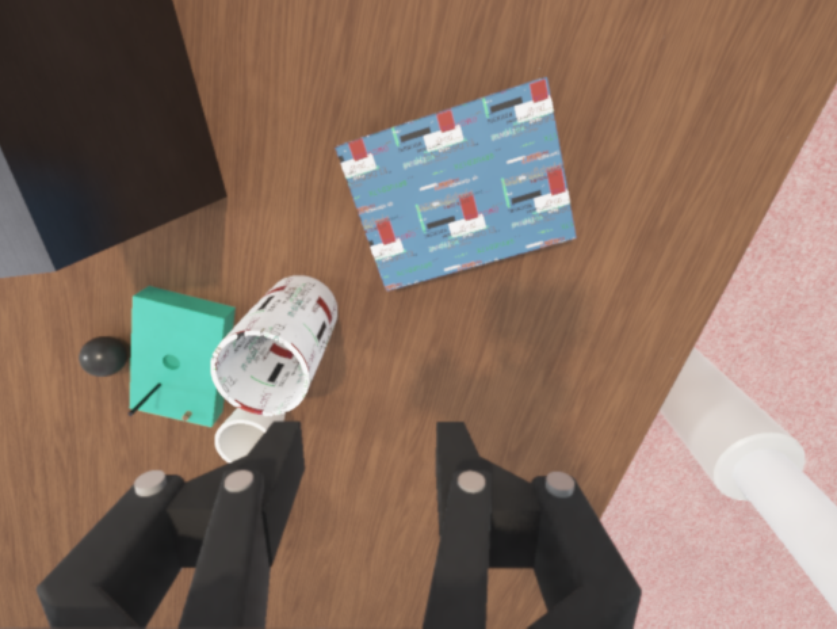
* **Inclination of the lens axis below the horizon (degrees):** 66
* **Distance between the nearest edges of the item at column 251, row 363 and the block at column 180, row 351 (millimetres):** 31
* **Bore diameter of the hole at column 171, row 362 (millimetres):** 17
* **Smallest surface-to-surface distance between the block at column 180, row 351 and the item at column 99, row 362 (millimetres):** 10
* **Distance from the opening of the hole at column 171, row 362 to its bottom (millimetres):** 7
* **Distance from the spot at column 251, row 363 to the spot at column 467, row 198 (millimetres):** 222
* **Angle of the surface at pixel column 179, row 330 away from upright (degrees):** 90
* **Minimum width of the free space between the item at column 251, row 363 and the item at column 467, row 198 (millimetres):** 59
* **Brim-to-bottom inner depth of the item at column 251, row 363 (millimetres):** 118
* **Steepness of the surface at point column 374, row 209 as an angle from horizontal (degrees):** 0
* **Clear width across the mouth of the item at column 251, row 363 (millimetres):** 65
